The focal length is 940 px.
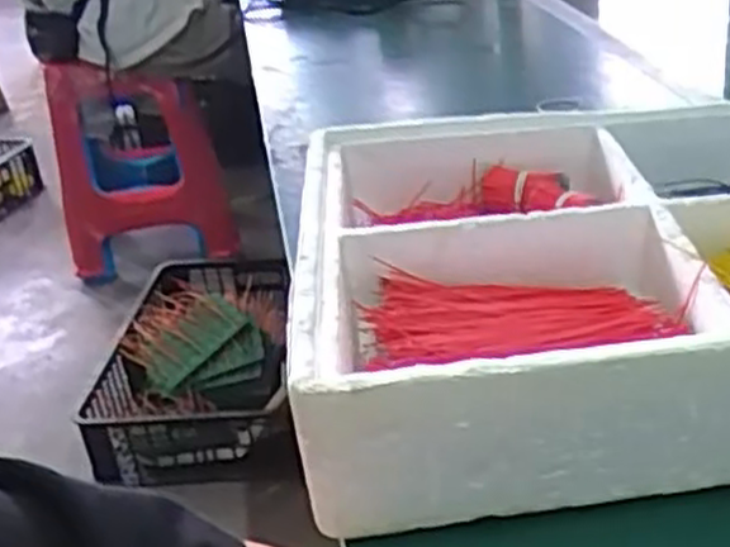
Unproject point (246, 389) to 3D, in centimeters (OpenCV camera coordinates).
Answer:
(-20.8, 21.1, 175.7)

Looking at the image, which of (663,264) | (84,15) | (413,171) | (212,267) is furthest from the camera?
(84,15)

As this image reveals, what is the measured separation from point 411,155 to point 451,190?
0.039 m

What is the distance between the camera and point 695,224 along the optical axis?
50.7 cm

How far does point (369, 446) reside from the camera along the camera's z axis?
1.254ft

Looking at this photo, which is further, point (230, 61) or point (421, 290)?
point (230, 61)

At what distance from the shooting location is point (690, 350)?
14.21 inches

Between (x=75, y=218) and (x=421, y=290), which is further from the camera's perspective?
(x=75, y=218)

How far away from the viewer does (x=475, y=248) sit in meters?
0.510

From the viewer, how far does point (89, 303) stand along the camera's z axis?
2551 mm

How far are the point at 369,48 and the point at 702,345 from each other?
1183mm

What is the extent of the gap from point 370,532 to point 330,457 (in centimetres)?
4.3

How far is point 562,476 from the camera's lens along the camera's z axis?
0.387 metres

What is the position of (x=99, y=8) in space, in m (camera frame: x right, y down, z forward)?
(-0.659, -0.674, 2.637)

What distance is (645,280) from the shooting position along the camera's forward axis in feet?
1.533

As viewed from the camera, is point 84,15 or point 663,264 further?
point 84,15

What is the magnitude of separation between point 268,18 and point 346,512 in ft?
4.327

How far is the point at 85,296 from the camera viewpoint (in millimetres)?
2592

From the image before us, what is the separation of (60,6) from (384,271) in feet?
8.017

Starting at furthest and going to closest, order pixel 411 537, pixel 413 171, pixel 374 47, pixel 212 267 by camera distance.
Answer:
pixel 212 267, pixel 374 47, pixel 413 171, pixel 411 537

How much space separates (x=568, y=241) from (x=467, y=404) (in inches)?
6.32

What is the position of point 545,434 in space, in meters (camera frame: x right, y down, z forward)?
(0.074, 0.066, 0.376)

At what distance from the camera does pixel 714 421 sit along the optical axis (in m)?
0.376
